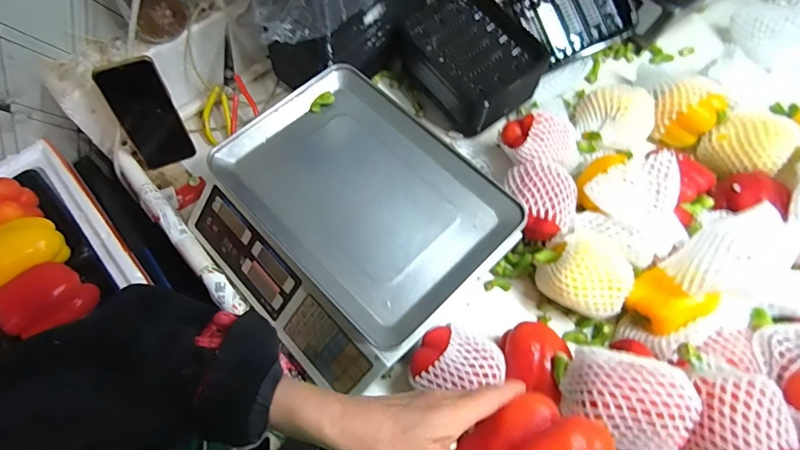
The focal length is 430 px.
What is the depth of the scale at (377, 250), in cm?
55.1
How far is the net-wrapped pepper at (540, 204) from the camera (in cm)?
57.3
